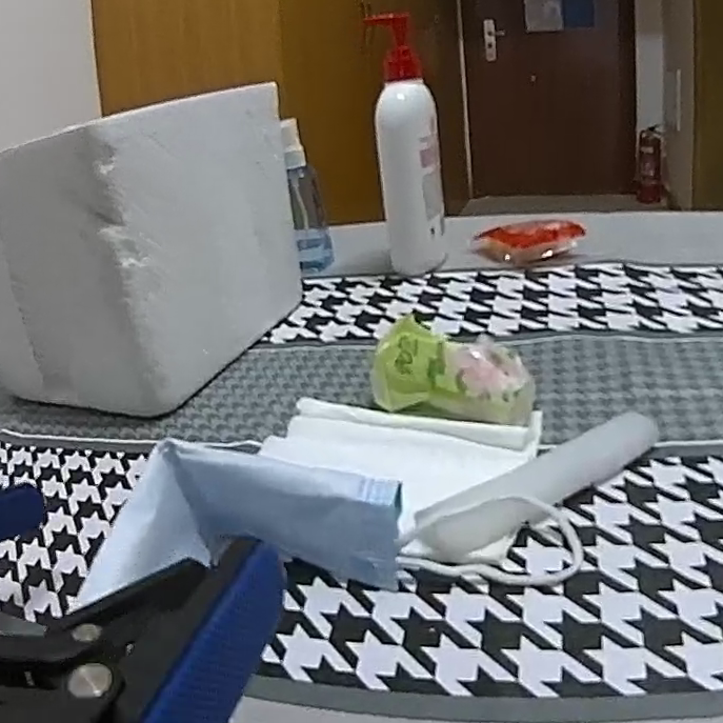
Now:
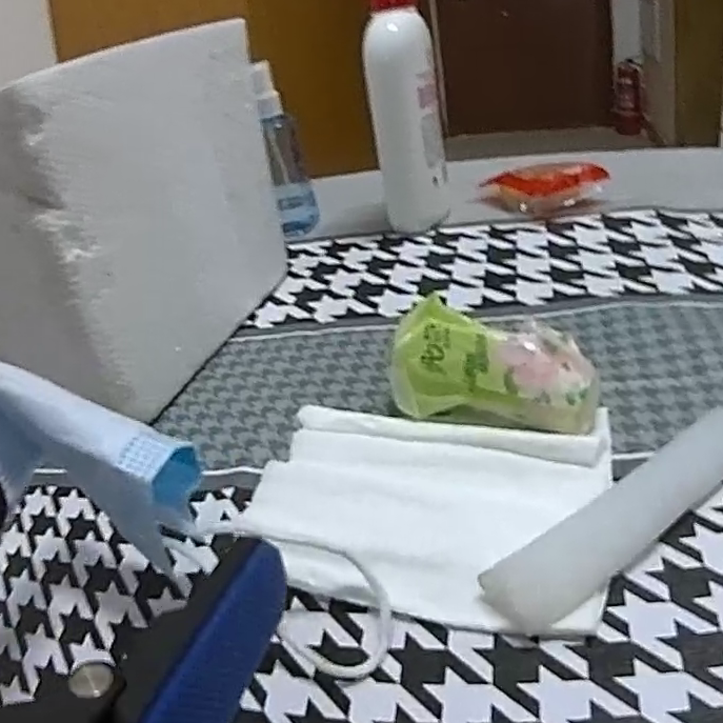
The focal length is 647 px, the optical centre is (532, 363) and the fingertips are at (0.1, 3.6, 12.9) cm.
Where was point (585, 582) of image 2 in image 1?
[497, 528]
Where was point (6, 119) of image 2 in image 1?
[84, 150]
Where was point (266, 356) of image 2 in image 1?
[277, 364]
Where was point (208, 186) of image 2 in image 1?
[240, 223]
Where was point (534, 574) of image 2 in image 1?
[458, 519]
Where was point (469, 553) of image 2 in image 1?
[413, 503]
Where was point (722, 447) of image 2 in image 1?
[625, 442]
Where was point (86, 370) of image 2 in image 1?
[130, 357]
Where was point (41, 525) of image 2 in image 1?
[78, 477]
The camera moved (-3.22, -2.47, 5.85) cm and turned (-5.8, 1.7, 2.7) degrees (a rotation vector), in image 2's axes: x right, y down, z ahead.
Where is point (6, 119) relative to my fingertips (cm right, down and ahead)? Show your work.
Same point in image 1: (84, 150)
Lens distortion: too large to triangulate
Depth by eye ≈ 16.5 cm
Right of the camera ≈ -19.3 cm
Down from the camera ≈ -8.9 cm
Offset = (right, down, depth) - fingertips = (-19.3, -8.9, 16.5) - (0.1, 3.6, 12.9) = (-19.4, -12.5, 3.6) cm
Would the fingertips close on that exact spot? no
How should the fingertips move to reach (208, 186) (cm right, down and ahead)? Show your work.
Same point in image 1: (240, 223)
Lens distortion: too large to triangulate
Depth by eye ≈ 28.8 cm
Right of the camera ≈ -16.3 cm
Down from the camera ≈ -8.9 cm
Offset = (right, down, depth) - fingertips = (-16.3, -8.9, 28.8) - (0.1, 3.6, 12.9) = (-16.4, -12.5, 15.9) cm
Would the fingertips close on that exact spot? no
